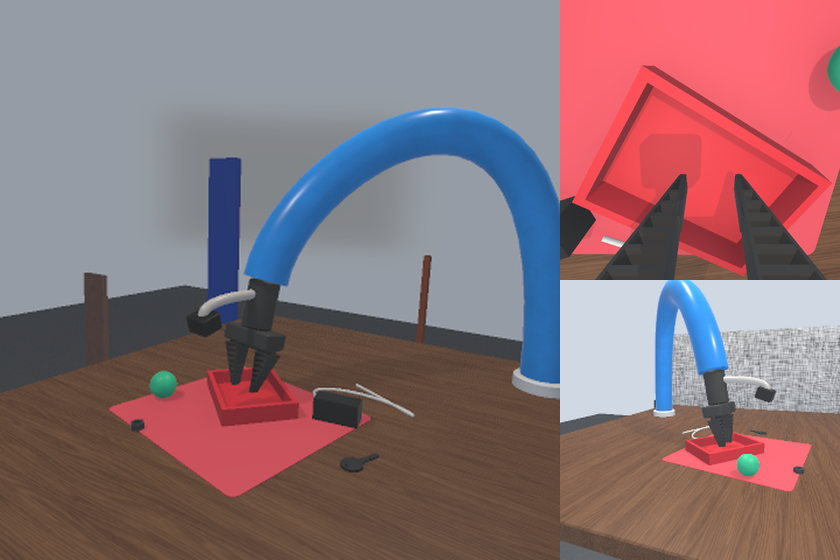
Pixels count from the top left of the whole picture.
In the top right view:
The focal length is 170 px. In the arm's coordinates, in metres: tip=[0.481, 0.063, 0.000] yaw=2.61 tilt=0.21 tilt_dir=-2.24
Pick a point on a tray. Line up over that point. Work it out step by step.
Tray: pixel (705, 161)
Going straight down, the gripper lands at: (710, 168)
Gap right in the image ≈ -0.004 m
Gap up in the image ≈ 0.006 m
Image right, in the arm's axes = (cos(yaw), sin(yaw)) = (cos(2.61), sin(2.61)) = (-0.862, 0.507)
Image up, in the arm's axes = (-sin(yaw), cos(yaw)) = (-0.507, -0.862)
Move = gap right × image right + gap up × image up = -0.004 × (-0.862, 0.507) + 0.006 × (-0.507, -0.862) = (0.000, -0.007) m
Target = tip + move = (0.481, 0.063) + (0.000, -0.007) = (0.481, 0.056) m
Distance to move = √(0.000² + (-0.007)²) = 0.007 m
Lined up before the move (within 0.02 m)? 0.007 < 0.02, so yes
